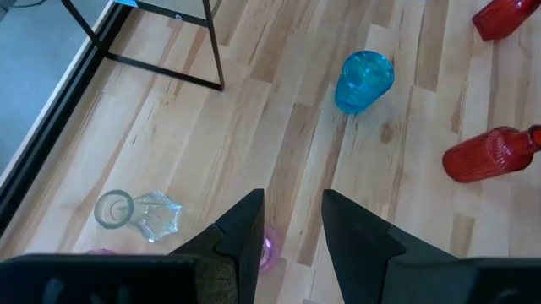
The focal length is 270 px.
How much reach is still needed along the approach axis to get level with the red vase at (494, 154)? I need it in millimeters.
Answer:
about 217mm
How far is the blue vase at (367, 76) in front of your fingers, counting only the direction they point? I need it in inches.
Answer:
about 10.8in
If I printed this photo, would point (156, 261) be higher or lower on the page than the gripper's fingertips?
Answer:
lower
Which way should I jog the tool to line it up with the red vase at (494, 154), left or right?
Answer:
right
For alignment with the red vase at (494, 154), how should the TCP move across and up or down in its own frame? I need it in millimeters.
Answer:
262mm to the right, 59mm down
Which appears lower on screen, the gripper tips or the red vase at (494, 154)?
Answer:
the gripper tips
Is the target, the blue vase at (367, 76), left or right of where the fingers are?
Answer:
right
